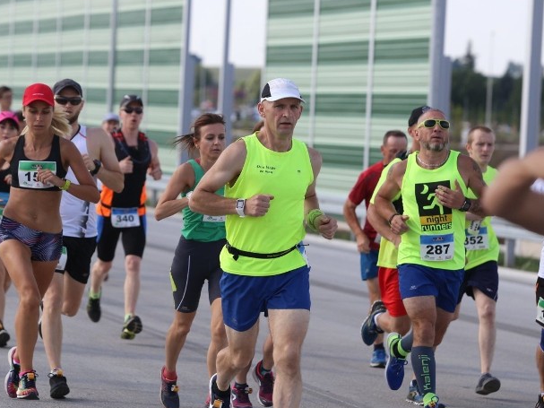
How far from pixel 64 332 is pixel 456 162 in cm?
467

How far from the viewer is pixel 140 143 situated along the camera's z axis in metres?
12.5

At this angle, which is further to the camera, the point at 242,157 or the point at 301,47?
the point at 301,47

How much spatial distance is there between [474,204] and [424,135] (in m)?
0.55

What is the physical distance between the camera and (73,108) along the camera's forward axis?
31.0ft

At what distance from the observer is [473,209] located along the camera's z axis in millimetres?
8271

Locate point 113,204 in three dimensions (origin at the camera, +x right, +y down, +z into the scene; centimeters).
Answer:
(-151, 0, 1202)

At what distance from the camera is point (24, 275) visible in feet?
27.1

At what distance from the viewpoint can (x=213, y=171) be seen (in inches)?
280

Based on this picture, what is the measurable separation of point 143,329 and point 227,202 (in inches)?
204

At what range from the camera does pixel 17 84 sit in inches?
1596

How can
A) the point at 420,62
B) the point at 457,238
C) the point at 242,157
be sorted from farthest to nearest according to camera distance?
the point at 420,62 → the point at 457,238 → the point at 242,157

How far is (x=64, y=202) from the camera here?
32.1ft

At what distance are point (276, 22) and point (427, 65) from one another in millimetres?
5510

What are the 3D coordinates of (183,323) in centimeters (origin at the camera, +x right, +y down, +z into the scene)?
(-60, 80, 849)

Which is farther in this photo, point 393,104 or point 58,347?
point 393,104

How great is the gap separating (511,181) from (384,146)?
7194 millimetres

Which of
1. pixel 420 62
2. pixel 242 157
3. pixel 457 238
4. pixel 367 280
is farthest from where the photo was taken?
pixel 420 62

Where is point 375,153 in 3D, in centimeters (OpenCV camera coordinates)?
(194, -94, 2363)

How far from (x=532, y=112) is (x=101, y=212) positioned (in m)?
9.02

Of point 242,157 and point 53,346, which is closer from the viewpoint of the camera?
point 242,157

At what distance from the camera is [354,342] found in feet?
38.6

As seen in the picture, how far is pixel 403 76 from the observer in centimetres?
2281
